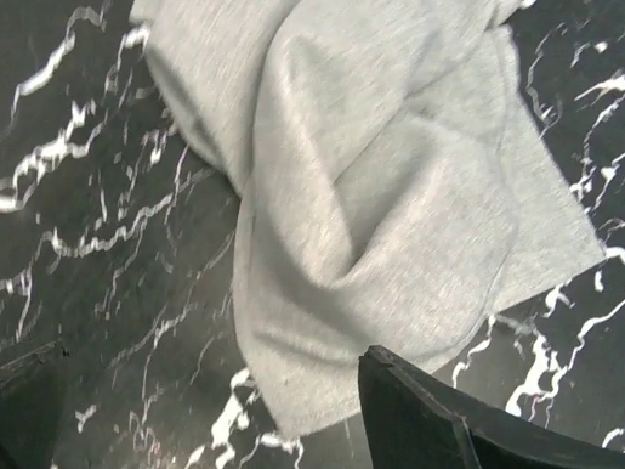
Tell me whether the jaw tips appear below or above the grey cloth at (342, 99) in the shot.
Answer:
below
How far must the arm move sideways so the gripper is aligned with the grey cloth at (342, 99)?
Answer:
right: 0.065m
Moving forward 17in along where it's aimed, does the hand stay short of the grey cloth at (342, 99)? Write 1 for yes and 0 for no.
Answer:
0
